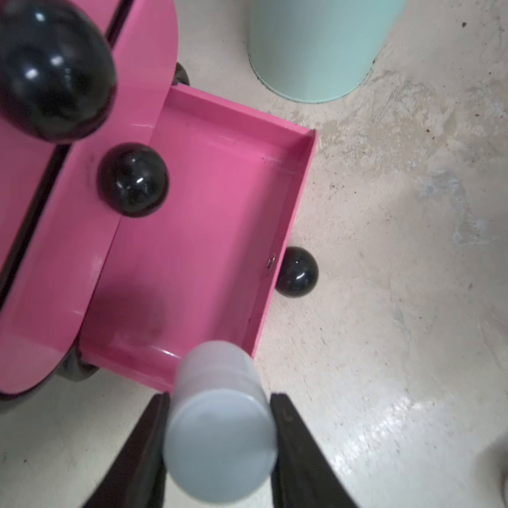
the smaller knob near (x=132, y=178) - width	0.028 m
